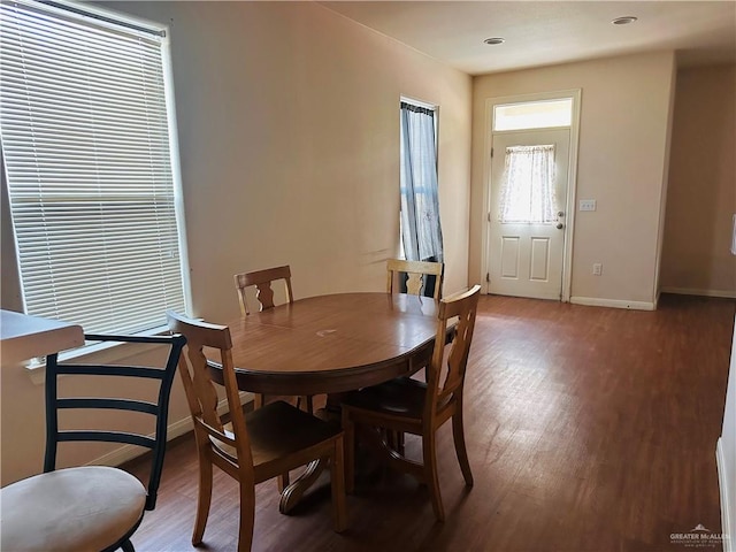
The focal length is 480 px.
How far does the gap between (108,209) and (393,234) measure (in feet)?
8.78

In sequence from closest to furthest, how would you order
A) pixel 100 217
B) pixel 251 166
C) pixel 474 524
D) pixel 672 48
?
pixel 474 524 → pixel 100 217 → pixel 251 166 → pixel 672 48

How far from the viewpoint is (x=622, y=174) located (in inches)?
206

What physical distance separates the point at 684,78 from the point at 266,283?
5799 millimetres

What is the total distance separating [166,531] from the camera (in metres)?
1.93

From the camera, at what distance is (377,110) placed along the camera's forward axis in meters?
4.16

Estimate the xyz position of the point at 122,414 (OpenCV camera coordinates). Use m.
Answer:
(-1.24, 0.70, 2.42)

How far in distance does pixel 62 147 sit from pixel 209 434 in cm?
145

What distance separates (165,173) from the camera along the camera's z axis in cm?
258

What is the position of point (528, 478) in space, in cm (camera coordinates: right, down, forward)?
(75, 95, 225)

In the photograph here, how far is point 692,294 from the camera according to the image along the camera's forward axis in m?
5.99

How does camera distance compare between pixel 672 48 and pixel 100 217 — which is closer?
pixel 100 217

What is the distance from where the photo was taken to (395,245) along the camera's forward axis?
4.57 metres

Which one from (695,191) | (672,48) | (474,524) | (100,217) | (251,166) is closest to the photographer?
(474,524)

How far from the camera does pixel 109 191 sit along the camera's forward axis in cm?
233

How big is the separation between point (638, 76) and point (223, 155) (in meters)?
4.47

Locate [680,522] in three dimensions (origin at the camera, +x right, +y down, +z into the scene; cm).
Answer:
(126, 99, 194)

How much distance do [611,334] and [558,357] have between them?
932 mm

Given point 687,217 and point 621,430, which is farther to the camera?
point 687,217

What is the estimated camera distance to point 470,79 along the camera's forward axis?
583 cm

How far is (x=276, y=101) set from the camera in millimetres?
3166

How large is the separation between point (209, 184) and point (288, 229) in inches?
27.3

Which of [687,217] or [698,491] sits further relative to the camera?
[687,217]
